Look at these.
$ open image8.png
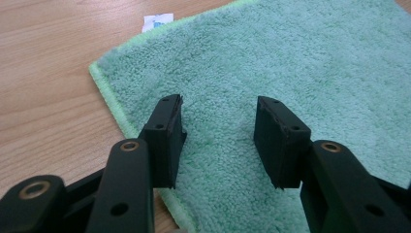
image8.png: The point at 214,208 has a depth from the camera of 87 mm.
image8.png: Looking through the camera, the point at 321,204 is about 62 mm away.
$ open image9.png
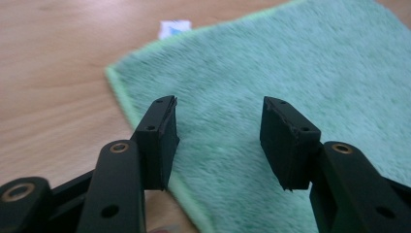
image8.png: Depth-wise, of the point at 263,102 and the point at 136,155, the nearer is the point at 136,155.
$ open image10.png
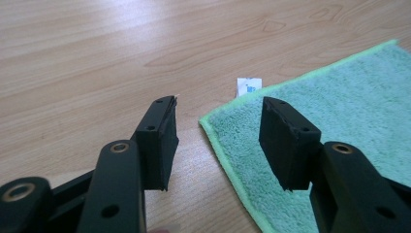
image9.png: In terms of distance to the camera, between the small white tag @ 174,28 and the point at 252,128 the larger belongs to the small white tag @ 174,28.
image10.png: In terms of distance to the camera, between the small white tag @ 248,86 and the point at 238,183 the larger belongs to the small white tag @ 248,86.
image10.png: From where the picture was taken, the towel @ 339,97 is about 184 mm away.
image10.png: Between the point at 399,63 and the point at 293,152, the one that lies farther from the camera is the point at 399,63.
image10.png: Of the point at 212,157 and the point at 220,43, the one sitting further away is the point at 220,43.
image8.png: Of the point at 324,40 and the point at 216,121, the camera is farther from the point at 324,40.
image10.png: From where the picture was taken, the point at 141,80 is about 164 mm away.
